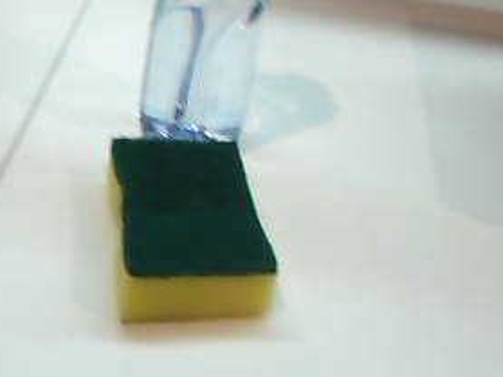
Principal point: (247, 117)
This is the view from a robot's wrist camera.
Query: Can you work out the 3D position of the sponge relative to the camera? Please use x right, y down, z forward and give the numbers in cm.
Result: (-2.2, 6.3, 36.4)
